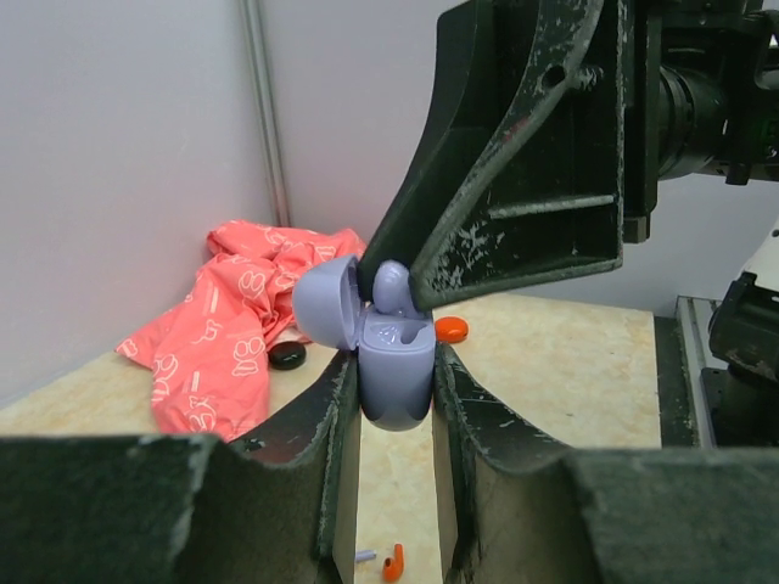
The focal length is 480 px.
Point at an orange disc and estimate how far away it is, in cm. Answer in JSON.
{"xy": [450, 327], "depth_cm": 64.7}
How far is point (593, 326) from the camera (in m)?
0.663
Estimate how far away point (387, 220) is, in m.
0.155
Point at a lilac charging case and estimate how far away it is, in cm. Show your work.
Pixel: (391, 335)
Opposite edges: (326, 263), (430, 402)
Span in pixels = sqrt((430 - 326)^2 + (402 - 263)^2) = 174 px
Real span ≈ 4.6 cm
Depth = focal length * real span / span in pixels = 480 * 4.6 / 174 = 12.7 cm
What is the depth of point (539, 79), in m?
0.144
